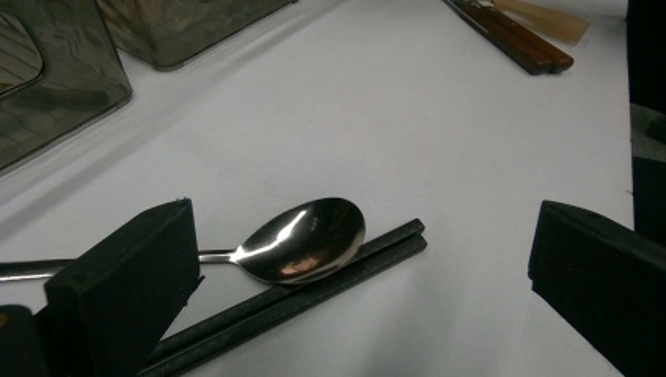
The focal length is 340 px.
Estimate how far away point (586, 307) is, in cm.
6.7
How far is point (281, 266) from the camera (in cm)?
13.1
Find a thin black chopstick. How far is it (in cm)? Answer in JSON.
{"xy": [186, 349], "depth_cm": 11.5}
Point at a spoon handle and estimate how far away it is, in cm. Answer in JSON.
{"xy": [18, 270], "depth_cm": 12.6}
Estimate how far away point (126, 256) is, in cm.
6.1
